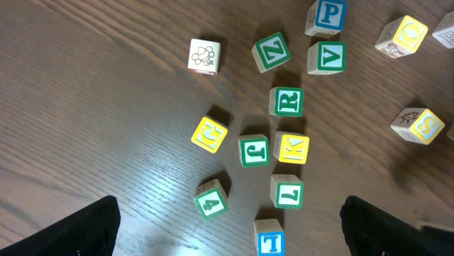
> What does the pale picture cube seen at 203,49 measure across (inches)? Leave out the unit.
1.2
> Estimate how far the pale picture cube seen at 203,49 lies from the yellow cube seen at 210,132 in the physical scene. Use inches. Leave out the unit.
3.4
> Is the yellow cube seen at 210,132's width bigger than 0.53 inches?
yes
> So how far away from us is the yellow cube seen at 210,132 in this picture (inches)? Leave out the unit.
9.6
